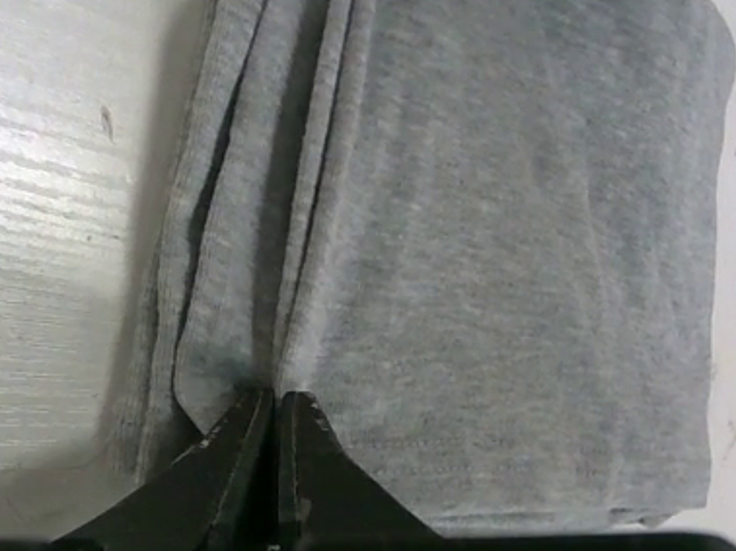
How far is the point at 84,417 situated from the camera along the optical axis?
13.0 centimetres

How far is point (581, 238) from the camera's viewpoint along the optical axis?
0.766 feet

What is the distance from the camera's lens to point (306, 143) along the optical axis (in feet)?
0.513

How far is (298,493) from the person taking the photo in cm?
9.1

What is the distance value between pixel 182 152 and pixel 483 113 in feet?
0.277

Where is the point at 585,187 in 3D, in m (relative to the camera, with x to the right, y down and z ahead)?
(0.064, -0.026, 0.233)

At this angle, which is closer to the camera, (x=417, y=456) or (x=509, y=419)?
(x=417, y=456)

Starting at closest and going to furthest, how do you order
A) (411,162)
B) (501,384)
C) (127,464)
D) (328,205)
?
(127,464)
(328,205)
(411,162)
(501,384)

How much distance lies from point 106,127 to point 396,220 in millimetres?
69

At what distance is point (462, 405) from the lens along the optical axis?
19.3 cm

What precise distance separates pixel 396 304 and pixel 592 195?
0.298ft

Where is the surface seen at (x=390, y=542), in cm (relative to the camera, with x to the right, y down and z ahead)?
(0.1, 1.2, 3.4)

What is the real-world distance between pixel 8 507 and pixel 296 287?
6.8cm

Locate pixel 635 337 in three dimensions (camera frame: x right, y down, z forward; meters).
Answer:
(0.090, 0.021, 0.264)

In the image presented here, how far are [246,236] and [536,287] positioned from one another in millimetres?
99

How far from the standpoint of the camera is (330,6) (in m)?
0.161

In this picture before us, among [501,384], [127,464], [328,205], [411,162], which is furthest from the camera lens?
[501,384]

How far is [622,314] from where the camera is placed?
0.841 ft

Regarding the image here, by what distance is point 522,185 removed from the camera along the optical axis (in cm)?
21.1

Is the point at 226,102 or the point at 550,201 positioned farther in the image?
the point at 550,201

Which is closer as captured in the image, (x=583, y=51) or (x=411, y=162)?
(x=411, y=162)

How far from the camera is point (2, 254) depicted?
12.0 cm
